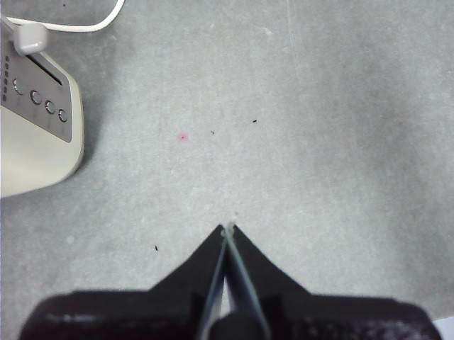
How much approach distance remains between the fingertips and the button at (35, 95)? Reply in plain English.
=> The remaining forward travel before the fingers are even with the button at (35, 95) is 18.8 cm.
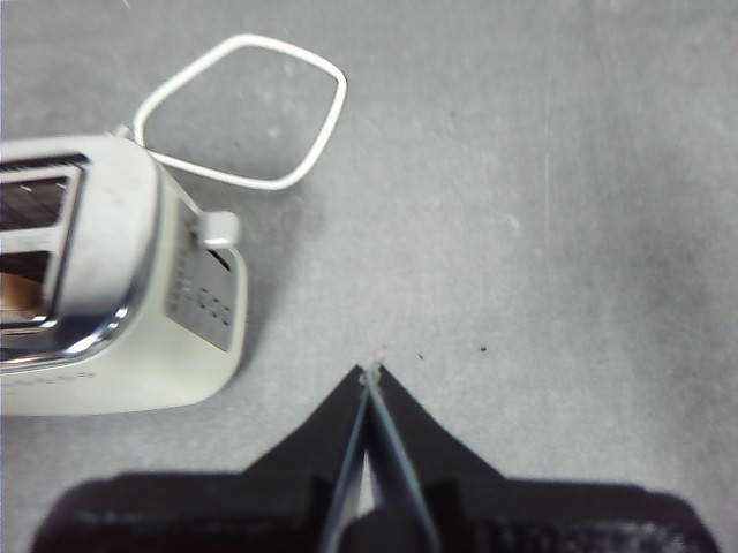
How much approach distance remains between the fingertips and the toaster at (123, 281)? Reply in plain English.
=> The remaining forward travel before the fingers are even with the toaster at (123, 281) is 15.5 cm.
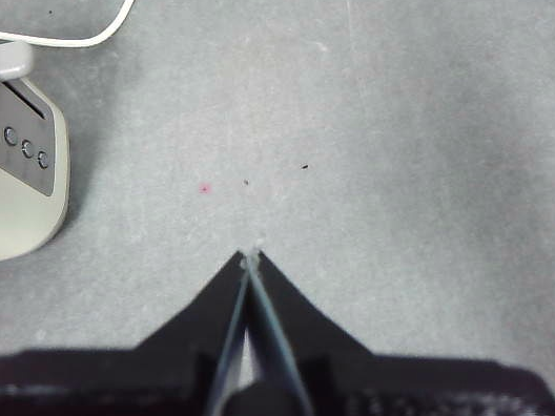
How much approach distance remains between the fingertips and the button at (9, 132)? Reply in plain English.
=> The remaining forward travel before the fingers are even with the button at (9, 132) is 20.0 cm.
